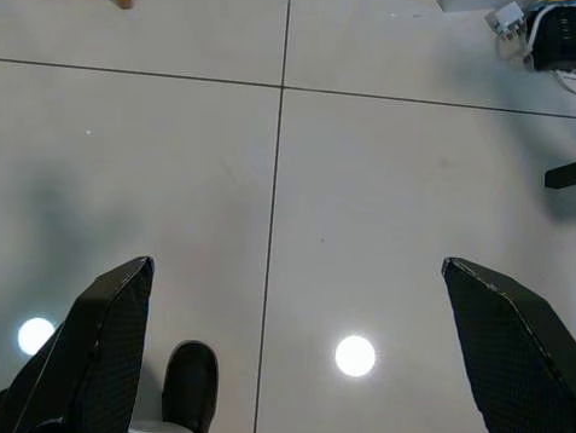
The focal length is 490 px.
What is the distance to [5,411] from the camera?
67mm

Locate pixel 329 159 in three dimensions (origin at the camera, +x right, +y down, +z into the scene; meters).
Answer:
(0.058, -0.083, 0.711)

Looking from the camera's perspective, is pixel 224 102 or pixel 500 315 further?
pixel 224 102

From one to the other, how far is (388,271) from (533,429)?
2.055ft

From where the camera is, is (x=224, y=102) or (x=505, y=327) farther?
(x=224, y=102)

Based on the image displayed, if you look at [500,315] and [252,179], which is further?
[252,179]

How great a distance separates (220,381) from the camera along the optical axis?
637 mm

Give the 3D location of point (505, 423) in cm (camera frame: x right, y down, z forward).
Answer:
(3.8, 3.6, 8.8)

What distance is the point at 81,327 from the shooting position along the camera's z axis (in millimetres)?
79

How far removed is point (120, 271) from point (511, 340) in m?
0.077

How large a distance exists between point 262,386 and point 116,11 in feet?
1.878

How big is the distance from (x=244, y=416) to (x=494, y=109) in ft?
1.886

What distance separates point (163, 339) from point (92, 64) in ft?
1.315

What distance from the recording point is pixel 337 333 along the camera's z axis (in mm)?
670

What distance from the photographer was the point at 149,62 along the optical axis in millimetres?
697

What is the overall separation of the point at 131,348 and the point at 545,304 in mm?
74

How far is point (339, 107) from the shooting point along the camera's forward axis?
0.728 m

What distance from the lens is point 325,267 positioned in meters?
0.683

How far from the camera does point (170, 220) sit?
2.180 ft

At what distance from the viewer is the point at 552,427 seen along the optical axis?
0.244ft

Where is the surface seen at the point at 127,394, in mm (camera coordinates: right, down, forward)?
(-29, 32, 88)
